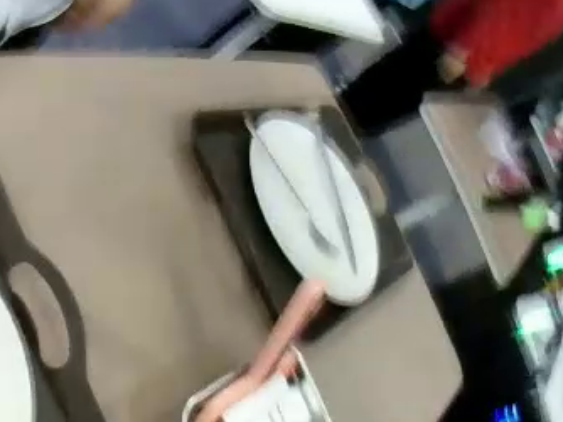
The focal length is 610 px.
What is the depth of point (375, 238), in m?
0.868
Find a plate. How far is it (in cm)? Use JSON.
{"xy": [289, 135], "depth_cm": 79.7}
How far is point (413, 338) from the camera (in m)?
0.896
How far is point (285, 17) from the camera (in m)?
1.036
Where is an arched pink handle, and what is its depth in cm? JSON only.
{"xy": [273, 358], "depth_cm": 50.5}
